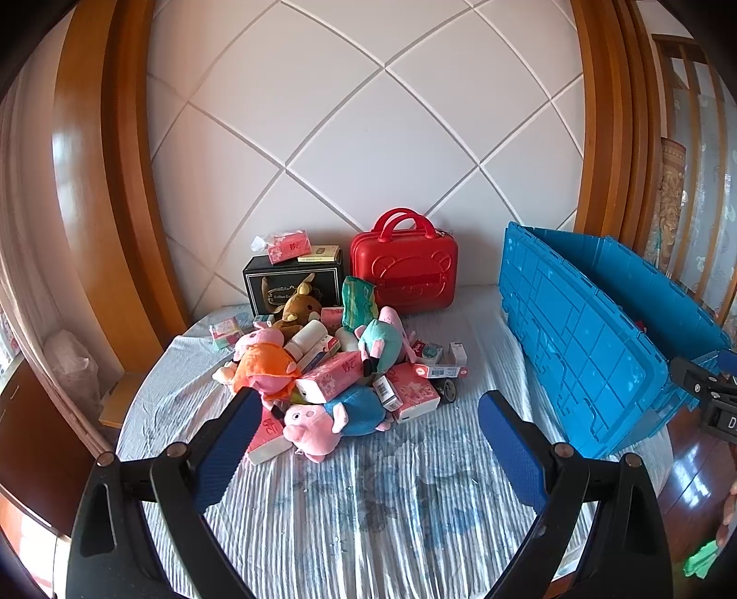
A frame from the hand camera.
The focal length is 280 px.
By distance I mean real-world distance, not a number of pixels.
The Euclidean distance from the spot at pixel column 485, row 97 to the spot at pixel column 241, row 144 measures 35 centimeters.
The Euclidean distance from the spot at pixel column 546, row 134 to the spot at pixel column 528, row 195 measures 11 centimeters.
The Euclidean distance from the spot at pixel column 476, row 143 to the spot at pixel column 290, row 73 measures 28 centimeters.
The estimated depth of the spot at pixel column 485, row 97 from the camera is 29 centimeters.
The distance from the camera to the spot at pixel column 290, row 73 is 27 centimeters.
